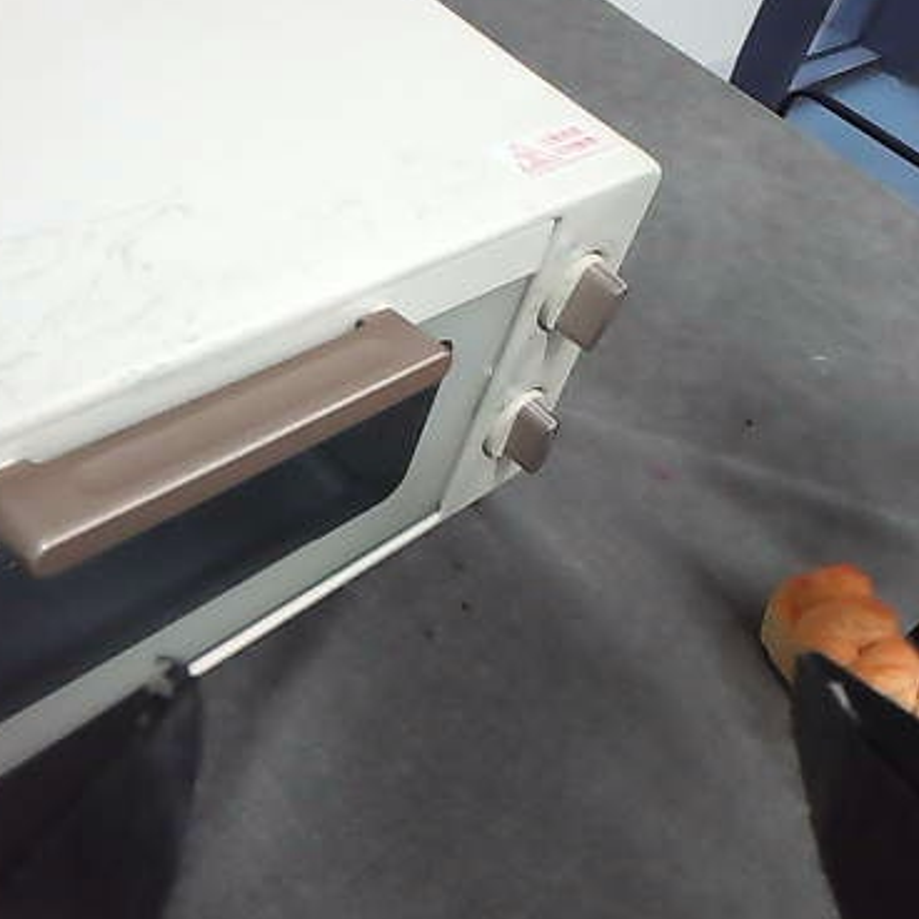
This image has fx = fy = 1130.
Question: Is the statement 'the handle is to the left of the gripper, as the camera sees it' false or true?
Answer: true

Question: Imagine arms parked at each side of the frame. Which arm, right or left, would need to stretch more to reach the handle?
Answer: right

